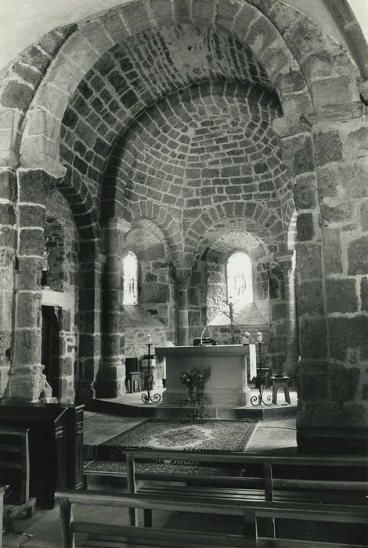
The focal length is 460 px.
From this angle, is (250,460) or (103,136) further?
(103,136)

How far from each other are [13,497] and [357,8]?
17.8 feet

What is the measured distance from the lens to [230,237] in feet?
41.2

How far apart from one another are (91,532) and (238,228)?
10.3m

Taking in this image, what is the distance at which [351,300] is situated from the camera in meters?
4.15

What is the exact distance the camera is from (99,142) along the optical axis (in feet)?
29.1

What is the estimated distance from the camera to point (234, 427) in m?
6.60

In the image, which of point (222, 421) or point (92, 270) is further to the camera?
point (92, 270)

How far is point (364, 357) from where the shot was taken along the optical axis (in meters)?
4.06

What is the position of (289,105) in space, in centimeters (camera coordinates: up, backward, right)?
(170, -464, 106)

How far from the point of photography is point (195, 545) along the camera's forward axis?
209cm

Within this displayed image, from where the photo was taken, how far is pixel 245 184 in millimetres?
11578

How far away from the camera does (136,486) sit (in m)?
3.30

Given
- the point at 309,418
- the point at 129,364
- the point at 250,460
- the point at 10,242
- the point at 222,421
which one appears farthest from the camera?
the point at 129,364

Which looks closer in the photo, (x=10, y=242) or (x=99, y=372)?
(x=10, y=242)

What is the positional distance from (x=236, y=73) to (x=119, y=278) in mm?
4497

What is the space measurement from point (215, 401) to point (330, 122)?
4.92 meters

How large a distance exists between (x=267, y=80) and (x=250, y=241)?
5.09 meters

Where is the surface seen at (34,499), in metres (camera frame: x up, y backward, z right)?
(-1.89, -3.86, -1.26)

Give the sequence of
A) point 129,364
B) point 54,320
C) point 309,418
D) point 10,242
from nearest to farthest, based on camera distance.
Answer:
point 309,418 → point 10,242 → point 54,320 → point 129,364

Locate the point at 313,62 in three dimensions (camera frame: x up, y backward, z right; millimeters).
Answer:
(2078, -4508, 1272)

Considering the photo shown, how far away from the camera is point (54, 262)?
8.84 m

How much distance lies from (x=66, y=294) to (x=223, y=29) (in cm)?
545
